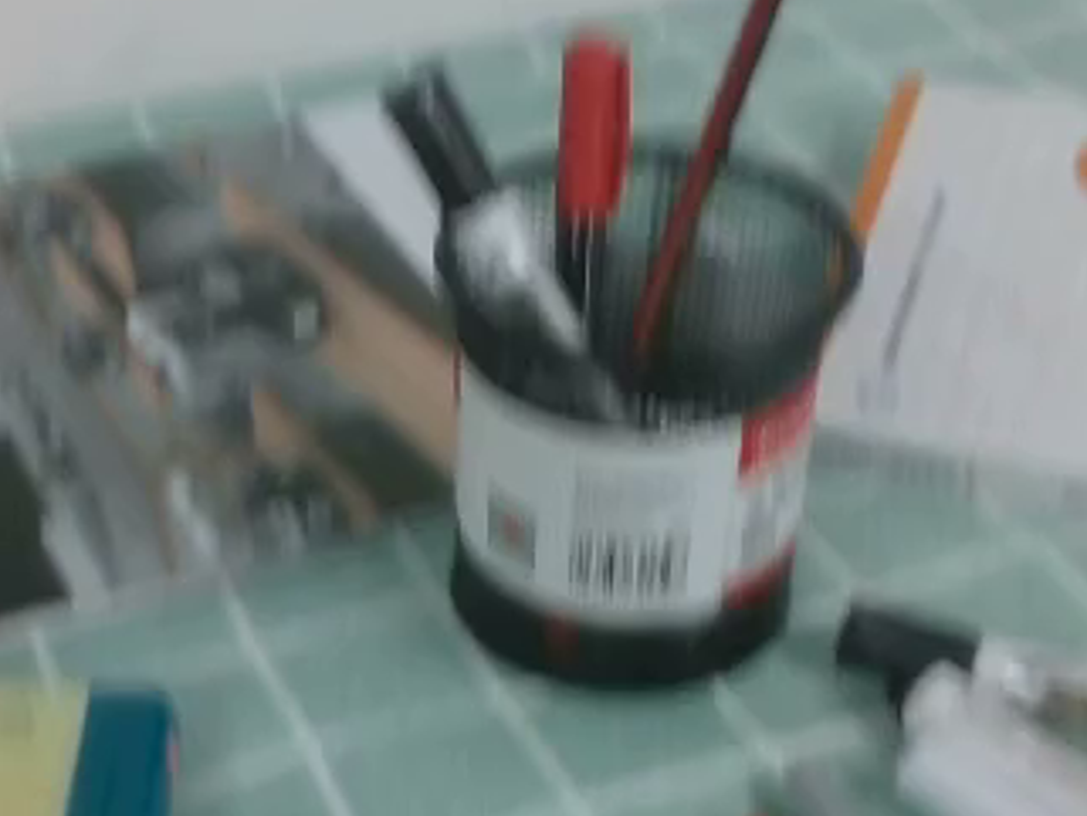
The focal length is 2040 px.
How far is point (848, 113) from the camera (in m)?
0.691
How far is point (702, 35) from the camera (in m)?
0.736
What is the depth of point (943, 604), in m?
0.503
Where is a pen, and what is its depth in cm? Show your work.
Position in the image: (601, 79)
Edges: (585, 323), (598, 35)
Size in the image = √((598 - 585)² + (323 - 35)²) = 288 px
Physical size ≈ 6.2 cm
Depth = focal length × physical size / size in the image = 2040 × 6.2 / 288 = 43.9 cm
